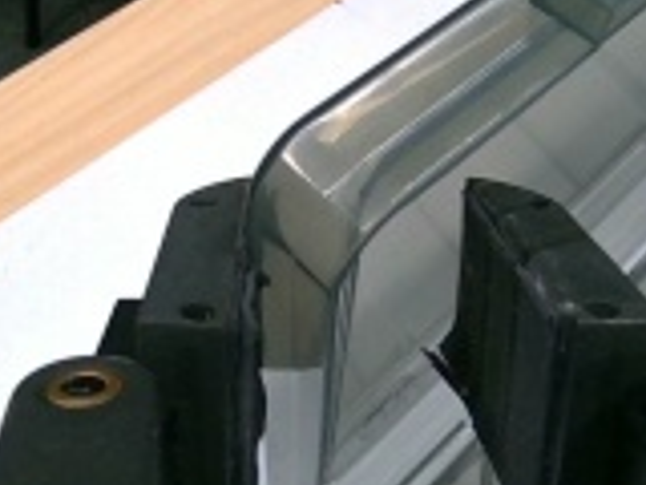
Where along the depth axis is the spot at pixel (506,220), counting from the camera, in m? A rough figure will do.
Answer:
0.09 metres
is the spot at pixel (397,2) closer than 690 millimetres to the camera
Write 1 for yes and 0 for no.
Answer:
1
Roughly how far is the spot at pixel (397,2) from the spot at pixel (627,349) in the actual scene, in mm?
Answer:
306 millimetres
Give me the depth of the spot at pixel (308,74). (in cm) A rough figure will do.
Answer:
34 centimetres
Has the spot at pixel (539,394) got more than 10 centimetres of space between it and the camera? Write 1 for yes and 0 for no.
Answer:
0
